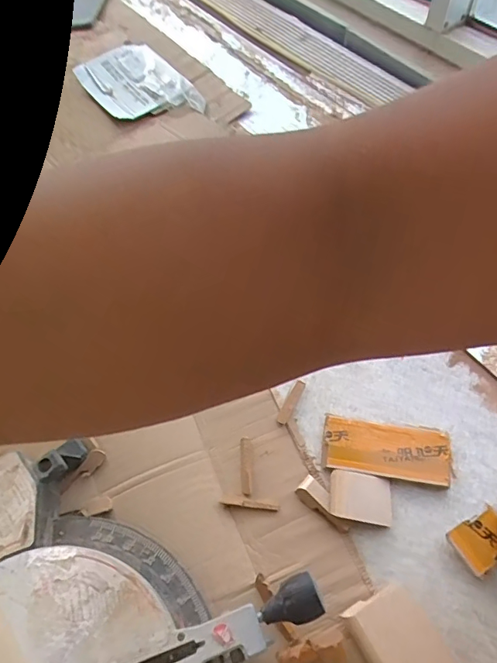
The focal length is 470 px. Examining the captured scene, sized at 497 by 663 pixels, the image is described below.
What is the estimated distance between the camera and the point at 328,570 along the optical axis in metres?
0.500

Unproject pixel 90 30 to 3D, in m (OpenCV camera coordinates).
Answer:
(-0.343, -0.654, 1.013)

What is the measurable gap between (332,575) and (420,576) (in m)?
0.094

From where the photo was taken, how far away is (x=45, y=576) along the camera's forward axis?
0.435 metres

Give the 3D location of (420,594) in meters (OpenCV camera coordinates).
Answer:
(0.179, 0.273, 0.485)

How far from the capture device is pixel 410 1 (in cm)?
94.9

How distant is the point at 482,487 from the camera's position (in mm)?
541

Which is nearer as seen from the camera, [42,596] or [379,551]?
[42,596]

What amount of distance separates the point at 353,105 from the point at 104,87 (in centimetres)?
47.4

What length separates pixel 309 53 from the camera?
3.164 ft

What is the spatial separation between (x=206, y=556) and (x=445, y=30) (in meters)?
1.041

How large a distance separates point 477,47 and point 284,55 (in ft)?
1.254

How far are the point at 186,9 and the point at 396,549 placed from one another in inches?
44.87

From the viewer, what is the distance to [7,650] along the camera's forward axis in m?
0.390

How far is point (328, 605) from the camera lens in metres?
0.478

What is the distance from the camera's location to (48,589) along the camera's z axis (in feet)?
1.411

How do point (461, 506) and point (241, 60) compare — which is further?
point (241, 60)

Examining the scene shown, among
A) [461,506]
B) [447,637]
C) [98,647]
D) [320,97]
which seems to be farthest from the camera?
[320,97]

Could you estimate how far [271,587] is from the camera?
487mm

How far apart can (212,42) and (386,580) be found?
1018 millimetres

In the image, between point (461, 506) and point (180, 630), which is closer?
point (180, 630)

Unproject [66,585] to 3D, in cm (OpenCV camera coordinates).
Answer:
(-16.9, 23.5, 43.2)

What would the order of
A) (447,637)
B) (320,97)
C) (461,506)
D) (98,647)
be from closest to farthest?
(98,647) < (447,637) < (461,506) < (320,97)
